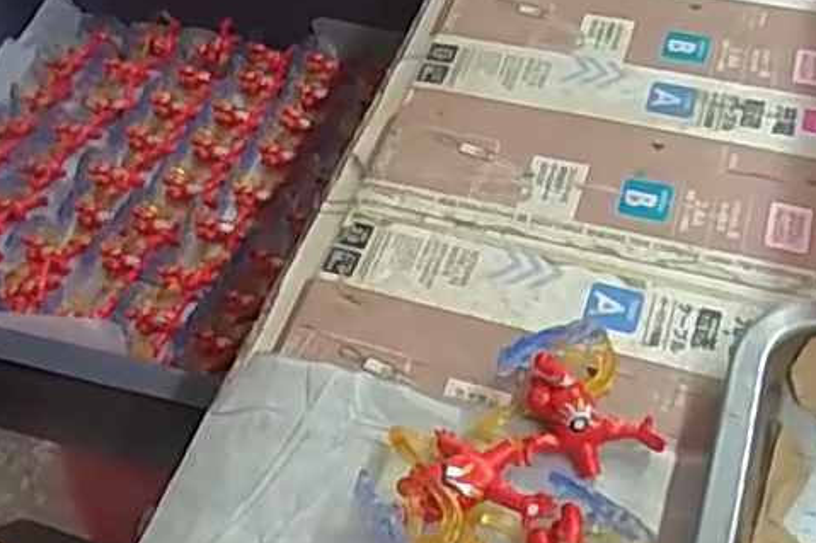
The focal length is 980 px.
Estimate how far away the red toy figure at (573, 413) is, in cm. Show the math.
Endpoints: (520, 336), (597, 476)
True size ≈ 5.4 cm
Size in pixels = sqrt((597 - 520)^2 + (476 - 336)^2) = 160 px
Depth = focal length * true size / size in pixels = 980 * 5.4 / 160 = 33.1 cm
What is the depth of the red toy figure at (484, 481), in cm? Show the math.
Endpoints: (396, 487), (544, 496)
True size ≈ 4.7 cm
Size in pixels = sqrt((544 - 396)^2 + (496 - 487)^2) = 148 px
Depth = focal length * true size / size in pixels = 980 * 4.7 / 148 = 31.1 cm
